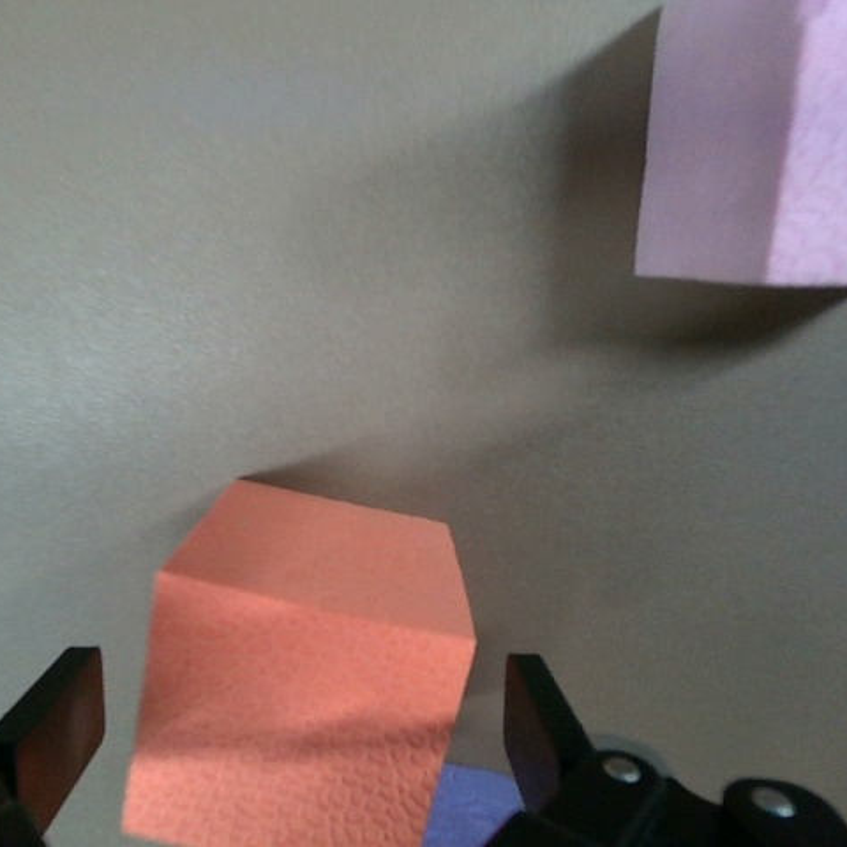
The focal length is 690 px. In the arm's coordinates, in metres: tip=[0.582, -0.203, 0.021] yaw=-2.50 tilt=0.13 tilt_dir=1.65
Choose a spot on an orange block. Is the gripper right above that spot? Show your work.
Orange block: pixel (313, 639)
Going straight down, the gripper lands at: (305, 689)
Error right in the image ≈ 0.008 m
Error up in the image ≈ 0.032 m
Image right, in the arm's axes = (cos(yaw), sin(yaw)) = (cos(-2.50), sin(-2.50)) = (-0.801, -0.598)
Image up, in the arm's axes = (-sin(yaw), cos(yaw)) = (0.598, -0.801)
Move = error right · image right + error up · image up = 0.008 · (-0.801, -0.598) + 0.032 · (0.598, -0.801) = (0.013, -0.030) m
Goal = tip + move = (0.582, -0.203) + (0.013, -0.030) = (0.595, -0.233) m
Length of the move = √(0.013² + (-0.030)²) = 0.033 m
Lined up (within 0.02 m)? 0.033 ≥ 0.02, so no
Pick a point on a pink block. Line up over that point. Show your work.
Pink block: pixel (775, 175)
Going straight down, the gripper lands at: (305, 689)
Error right in the image ≈ 0.081 m
Error up in the image ≈ 0.110 m
Image right, in the arm's axes = (cos(yaw), sin(yaw)) = (cos(-2.50), sin(-2.50)) = (-0.801, -0.598)
Image up, in the arm's axes = (-sin(yaw), cos(yaw)) = (0.598, -0.801)
Move = error right · image right + error up · image up = 0.081 · (-0.801, -0.598) + 0.110 · (0.598, -0.801) = (0.001, -0.137) m
Goal = tip + move = (0.582, -0.203) + (0.001, -0.137) = (0.583, -0.340) m
Length of the move = √(0.001² + (-0.137)²) = 0.137 m
Lined up already (within 0.02 m)? 0.137 ≥ 0.02, so no
